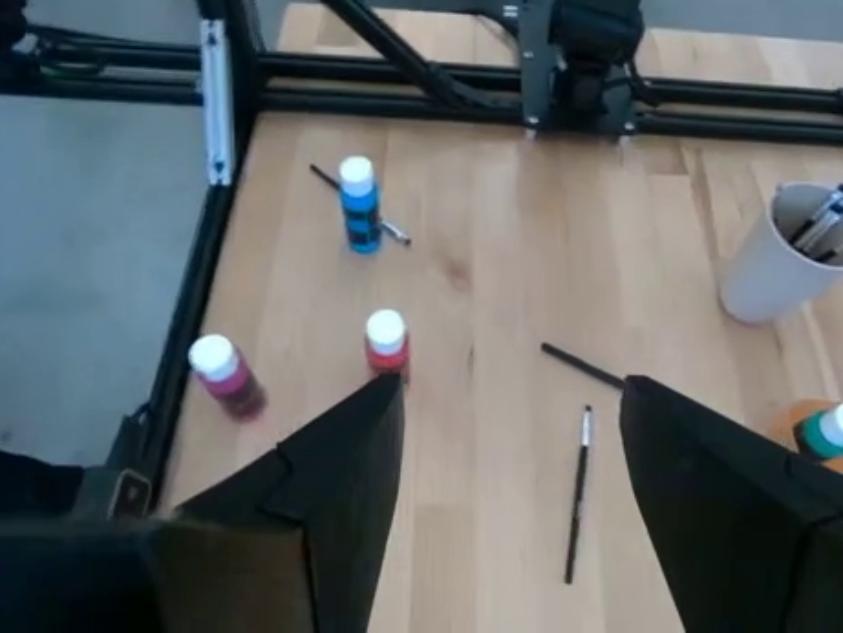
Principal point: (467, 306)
Where would the red paint bottle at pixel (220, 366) be in the camera's coordinate system (x right, y down, z forward)? Give x, y, z in inches. (-6.4, 1.8, 15.6)
